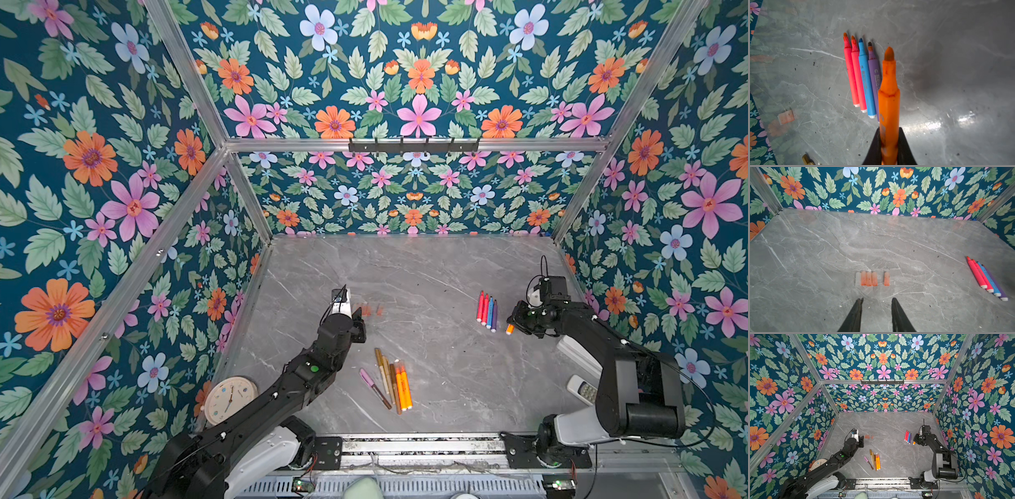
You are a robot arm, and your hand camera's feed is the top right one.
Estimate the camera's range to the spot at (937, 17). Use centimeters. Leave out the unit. 11
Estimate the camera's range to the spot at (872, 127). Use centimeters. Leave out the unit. 18
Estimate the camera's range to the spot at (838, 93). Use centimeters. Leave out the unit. 20
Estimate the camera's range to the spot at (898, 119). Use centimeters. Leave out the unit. 6
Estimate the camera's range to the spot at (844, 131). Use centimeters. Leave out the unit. 21
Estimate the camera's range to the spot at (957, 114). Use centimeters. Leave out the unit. 11
